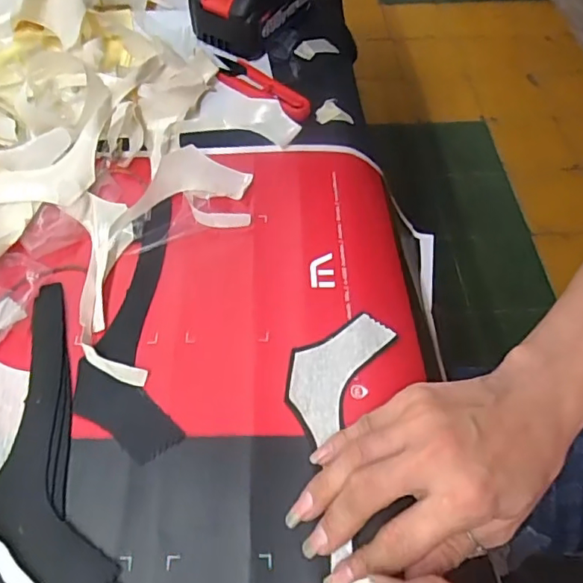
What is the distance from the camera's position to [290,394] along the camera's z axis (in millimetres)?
333

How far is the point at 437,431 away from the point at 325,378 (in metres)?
0.080

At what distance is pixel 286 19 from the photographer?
49.7 cm

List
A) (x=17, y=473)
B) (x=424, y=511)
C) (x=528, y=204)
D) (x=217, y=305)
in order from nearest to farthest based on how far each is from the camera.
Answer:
(x=424, y=511) < (x=17, y=473) < (x=217, y=305) < (x=528, y=204)

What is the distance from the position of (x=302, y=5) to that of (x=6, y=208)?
1.061ft

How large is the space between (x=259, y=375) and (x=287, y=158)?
0.182 metres

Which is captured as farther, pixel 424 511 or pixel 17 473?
pixel 17 473

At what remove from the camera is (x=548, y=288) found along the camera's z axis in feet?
3.997

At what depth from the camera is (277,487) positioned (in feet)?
1.020

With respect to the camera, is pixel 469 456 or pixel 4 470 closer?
pixel 469 456

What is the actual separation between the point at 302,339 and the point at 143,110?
0.780ft

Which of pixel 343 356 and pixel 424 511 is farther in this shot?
pixel 343 356

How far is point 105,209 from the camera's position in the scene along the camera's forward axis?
0.392 metres

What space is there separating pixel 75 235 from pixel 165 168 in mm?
82

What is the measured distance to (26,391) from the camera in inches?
12.79

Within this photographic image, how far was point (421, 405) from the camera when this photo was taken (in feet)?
0.973

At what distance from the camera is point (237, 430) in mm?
323

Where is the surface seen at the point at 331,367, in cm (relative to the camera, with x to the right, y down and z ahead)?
(2.4, 4.5, 34.3)

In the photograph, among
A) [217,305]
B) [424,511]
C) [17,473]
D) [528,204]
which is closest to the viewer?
[424,511]

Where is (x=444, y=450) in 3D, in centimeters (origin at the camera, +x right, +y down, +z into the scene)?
(7.2, 7.4, 27.4)

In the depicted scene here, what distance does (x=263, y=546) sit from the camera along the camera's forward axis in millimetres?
297

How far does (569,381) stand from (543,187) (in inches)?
53.29

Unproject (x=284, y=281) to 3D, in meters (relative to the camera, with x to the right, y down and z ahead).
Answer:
(-0.006, -0.009, 0.378)
